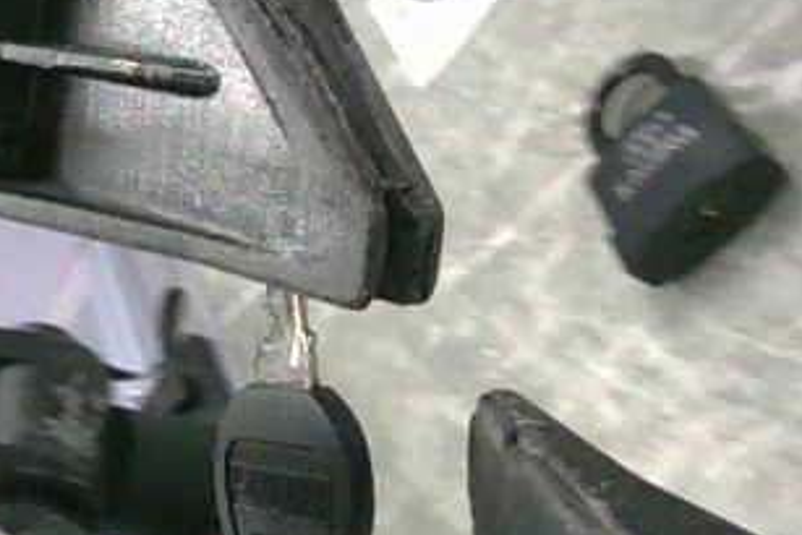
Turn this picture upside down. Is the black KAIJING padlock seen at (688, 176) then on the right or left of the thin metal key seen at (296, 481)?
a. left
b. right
a.
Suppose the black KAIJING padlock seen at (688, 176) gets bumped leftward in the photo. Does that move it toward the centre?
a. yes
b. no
a.
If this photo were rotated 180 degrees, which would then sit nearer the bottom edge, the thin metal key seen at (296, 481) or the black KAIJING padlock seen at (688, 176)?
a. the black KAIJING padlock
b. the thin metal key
a.
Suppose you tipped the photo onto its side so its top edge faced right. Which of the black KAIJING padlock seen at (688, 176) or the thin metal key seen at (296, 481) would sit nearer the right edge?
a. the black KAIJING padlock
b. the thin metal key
a.
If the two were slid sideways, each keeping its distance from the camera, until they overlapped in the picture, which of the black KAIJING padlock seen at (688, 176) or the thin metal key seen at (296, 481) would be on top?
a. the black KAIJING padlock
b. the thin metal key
b.
